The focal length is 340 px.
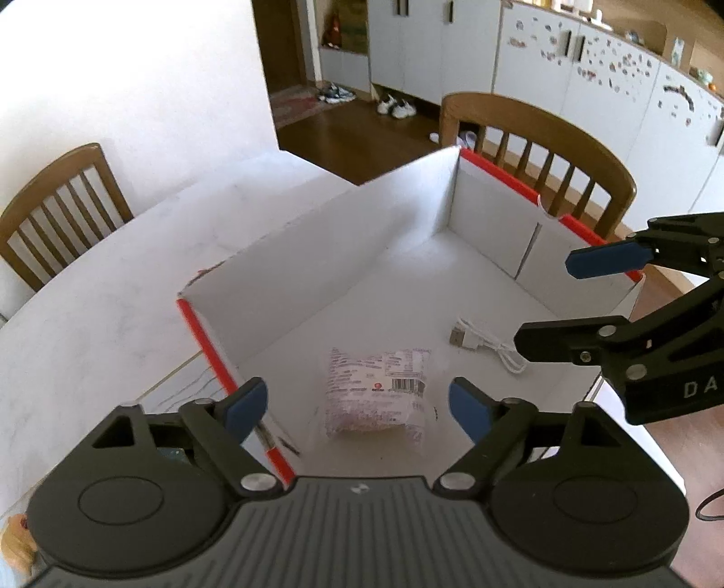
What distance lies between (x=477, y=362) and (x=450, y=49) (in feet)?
6.506

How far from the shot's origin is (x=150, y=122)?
81.1 centimetres

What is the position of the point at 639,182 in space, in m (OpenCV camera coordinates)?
(1.353, -0.574, 1.143)

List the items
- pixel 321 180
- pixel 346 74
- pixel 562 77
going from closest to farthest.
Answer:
pixel 321 180
pixel 562 77
pixel 346 74

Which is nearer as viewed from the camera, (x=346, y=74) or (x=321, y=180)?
(x=321, y=180)

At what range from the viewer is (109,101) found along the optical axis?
0.662m

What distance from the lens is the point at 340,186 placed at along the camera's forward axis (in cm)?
43.4

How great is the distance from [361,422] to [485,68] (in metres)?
1.942

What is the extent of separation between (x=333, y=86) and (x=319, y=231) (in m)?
2.667

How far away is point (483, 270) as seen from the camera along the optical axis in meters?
0.339

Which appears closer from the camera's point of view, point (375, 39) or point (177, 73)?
point (177, 73)

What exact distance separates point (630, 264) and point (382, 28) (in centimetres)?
238.0

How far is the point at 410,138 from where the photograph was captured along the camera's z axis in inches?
76.78

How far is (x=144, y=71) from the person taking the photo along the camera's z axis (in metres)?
0.679

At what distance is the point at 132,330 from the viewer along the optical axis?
31.5 centimetres

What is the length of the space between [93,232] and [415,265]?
106.8cm

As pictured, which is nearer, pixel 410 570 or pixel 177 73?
pixel 410 570

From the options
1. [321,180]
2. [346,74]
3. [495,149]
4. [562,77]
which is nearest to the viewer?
[321,180]

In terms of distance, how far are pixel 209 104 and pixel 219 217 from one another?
0.811 m

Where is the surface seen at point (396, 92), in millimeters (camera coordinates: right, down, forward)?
(269, -1528, 2133)

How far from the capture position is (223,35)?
0.763 m

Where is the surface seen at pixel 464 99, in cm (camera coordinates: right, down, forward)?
(22.2, -42.7, 60.0)

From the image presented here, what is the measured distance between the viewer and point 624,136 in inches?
42.13
